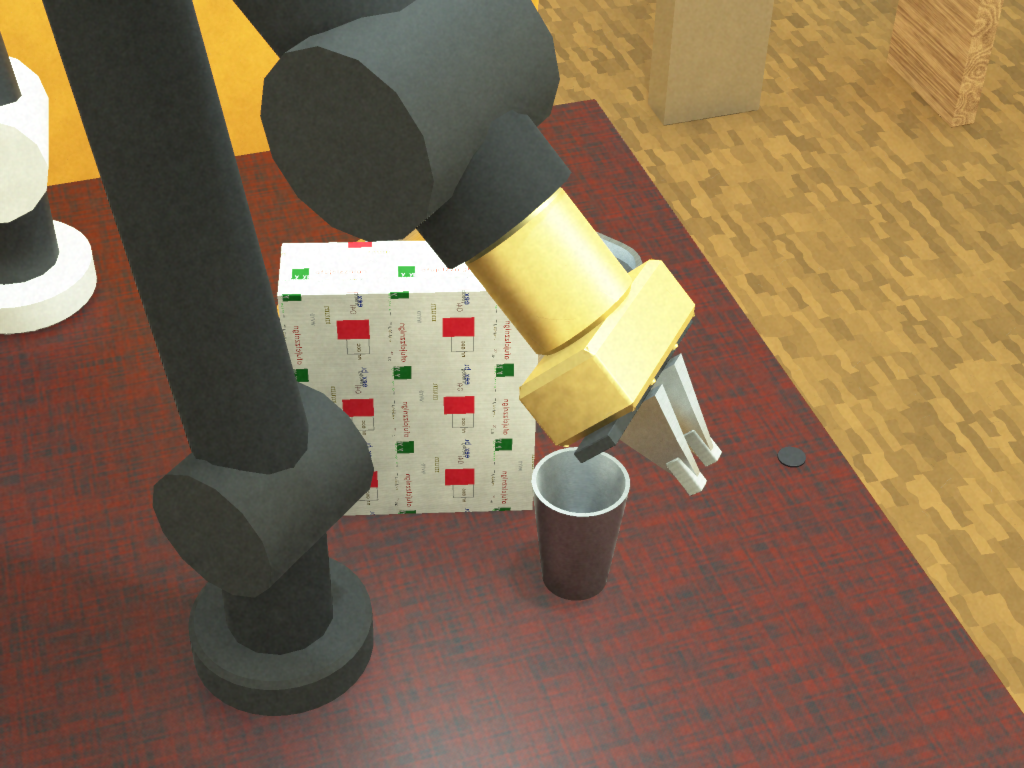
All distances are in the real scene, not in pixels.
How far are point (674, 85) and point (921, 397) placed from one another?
0.839 m

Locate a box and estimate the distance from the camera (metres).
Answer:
[413,373], 1.075 metres

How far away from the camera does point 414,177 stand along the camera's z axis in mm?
657

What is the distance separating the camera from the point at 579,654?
106.9 cm

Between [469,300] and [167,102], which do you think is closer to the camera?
[167,102]

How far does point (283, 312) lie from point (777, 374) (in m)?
0.451

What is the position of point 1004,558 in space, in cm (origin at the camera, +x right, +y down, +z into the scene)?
(67.6, 24.0, 216.1)

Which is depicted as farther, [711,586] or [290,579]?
[711,586]

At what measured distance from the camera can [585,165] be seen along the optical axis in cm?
152.0

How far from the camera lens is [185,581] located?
111.2cm

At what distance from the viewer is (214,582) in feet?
3.170

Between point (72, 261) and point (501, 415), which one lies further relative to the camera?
point (72, 261)

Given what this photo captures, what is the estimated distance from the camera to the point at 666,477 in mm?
1199

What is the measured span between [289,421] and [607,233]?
1.912 ft

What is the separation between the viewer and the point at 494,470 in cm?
114.0

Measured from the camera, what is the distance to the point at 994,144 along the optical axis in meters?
2.954

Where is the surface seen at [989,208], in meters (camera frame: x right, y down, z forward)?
(0.848, -0.312, 2.795)

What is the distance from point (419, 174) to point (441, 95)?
0.034m
